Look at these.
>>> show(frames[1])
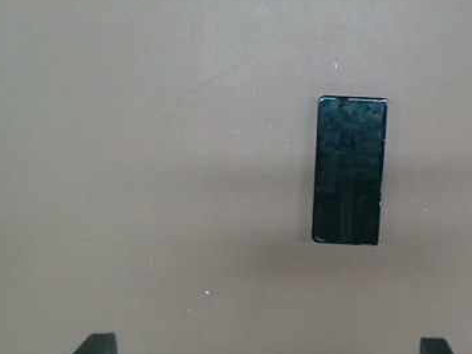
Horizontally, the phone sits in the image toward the right.
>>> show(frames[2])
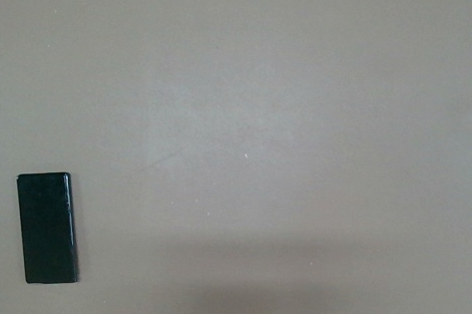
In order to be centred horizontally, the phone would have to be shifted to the right.
